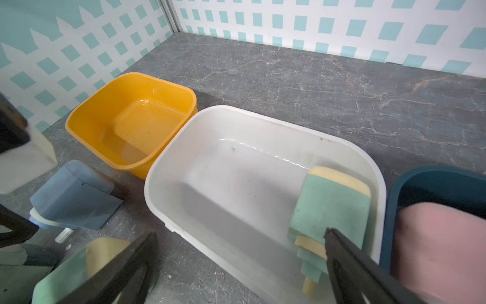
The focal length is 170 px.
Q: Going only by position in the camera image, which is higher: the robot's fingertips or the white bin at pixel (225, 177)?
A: the white bin at pixel (225, 177)
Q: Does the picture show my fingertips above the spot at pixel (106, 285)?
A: yes
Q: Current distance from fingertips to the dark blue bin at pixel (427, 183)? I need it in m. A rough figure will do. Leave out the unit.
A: 0.20
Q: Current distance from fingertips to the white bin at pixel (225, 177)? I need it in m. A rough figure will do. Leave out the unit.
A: 0.17
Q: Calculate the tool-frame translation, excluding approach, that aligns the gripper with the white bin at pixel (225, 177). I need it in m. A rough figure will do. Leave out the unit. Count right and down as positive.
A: -0.02, 0.07
